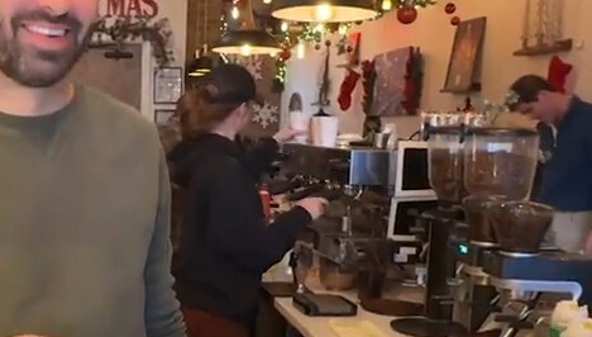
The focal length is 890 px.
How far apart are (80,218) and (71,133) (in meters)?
0.14

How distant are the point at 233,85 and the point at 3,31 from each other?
1906 millimetres

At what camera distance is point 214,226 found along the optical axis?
299 cm

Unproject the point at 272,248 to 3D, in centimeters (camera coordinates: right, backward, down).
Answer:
(-8, -302, 27)

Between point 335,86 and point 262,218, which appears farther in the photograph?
point 335,86

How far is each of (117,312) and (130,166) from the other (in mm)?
234

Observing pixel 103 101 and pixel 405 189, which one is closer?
pixel 103 101

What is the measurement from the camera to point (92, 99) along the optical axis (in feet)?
4.69

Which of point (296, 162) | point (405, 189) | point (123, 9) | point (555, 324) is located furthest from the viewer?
point (123, 9)

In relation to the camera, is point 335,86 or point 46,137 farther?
point 335,86

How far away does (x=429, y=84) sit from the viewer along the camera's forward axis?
8.06 metres

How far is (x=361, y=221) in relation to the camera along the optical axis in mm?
3660

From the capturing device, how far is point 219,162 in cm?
304

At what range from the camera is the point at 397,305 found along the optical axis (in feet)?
10.5

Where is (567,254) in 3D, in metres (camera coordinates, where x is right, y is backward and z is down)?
(0.73, -2.46, 0.23)

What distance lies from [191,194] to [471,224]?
0.96 metres

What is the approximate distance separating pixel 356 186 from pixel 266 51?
3719mm

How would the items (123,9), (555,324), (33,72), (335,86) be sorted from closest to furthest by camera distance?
(33,72) < (555,324) < (123,9) < (335,86)

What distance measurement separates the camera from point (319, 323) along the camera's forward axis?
2985 millimetres

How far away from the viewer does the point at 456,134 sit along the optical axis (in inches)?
118

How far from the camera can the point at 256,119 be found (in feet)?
39.7

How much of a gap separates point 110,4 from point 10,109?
6.04 metres

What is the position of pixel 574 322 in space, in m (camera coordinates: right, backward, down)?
(0.58, -1.92, 0.32)
